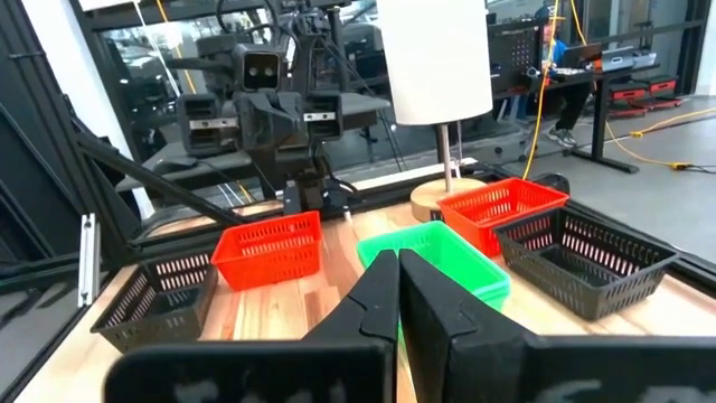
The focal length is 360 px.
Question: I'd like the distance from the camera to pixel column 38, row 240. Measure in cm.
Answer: 222.9 centimetres.

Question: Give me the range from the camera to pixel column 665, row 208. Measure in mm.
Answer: 2216 millimetres.

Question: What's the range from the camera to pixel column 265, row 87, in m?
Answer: 0.413 metres.

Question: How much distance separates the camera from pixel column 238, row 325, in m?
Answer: 0.443 metres.

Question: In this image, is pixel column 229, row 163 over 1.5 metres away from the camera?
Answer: No.

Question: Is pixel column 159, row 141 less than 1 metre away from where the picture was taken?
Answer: No.

